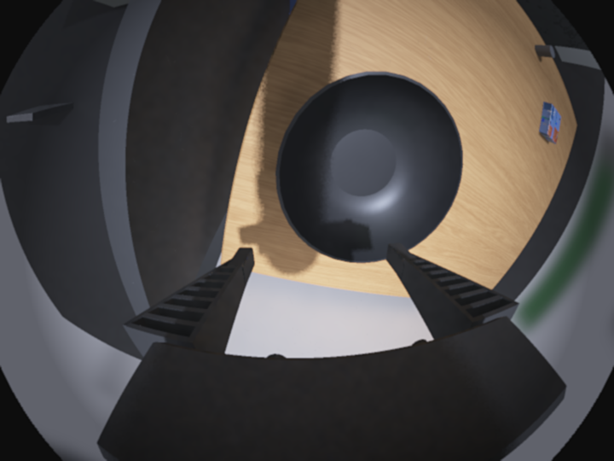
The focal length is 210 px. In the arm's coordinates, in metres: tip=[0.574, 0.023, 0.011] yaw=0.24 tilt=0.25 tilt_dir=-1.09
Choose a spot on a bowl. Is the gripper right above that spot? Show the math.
Bowl: at (368, 166)
Where the gripper would land: (307, 188)
Offset right in the image ≈ 0.071 m
Offset up in the image ≈ 0.019 m
Image right, in the arm's axes = (cos(yaw), sin(yaw)) = (cos(0.24), sin(0.24)) = (0.971, 0.238)
Image up, in the arm's axes = (-sin(yaw), cos(yaw)) = (-0.238, 0.971)
Move = offset right × image right + offset up × image up = 0.071 × (0.971, 0.238) + 0.019 × (-0.238, 0.971) = (0.064, 0.035) m
New position = tip + move = (0.574, 0.023) + (0.064, 0.035) = (0.638, 0.058) m
Distance to move = √(0.064² + 0.035²) = 0.073 m
Lined up (within 0.02 m)? 0.073 ≥ 0.02, so no
